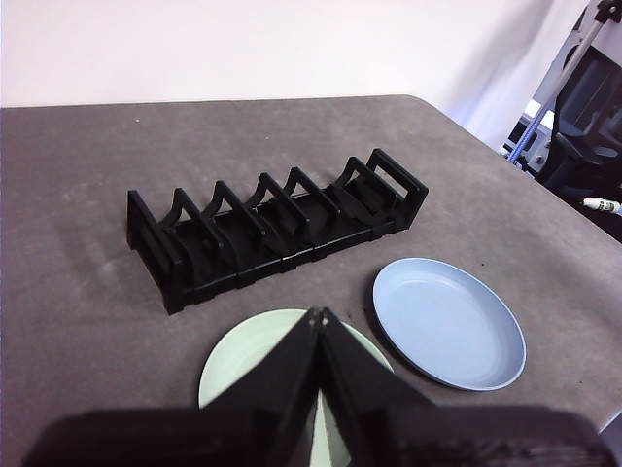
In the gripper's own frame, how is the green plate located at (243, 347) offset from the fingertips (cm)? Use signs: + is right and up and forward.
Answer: (-7.6, -19.5, 26.7)
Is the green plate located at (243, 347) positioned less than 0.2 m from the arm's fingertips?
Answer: Nope.
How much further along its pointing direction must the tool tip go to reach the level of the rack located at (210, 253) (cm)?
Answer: 34.2
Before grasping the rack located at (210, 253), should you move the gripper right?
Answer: Nope.
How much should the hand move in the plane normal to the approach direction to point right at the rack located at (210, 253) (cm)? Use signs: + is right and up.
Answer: (-12.1, -12.2)
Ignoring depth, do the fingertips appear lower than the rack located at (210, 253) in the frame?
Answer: Yep.
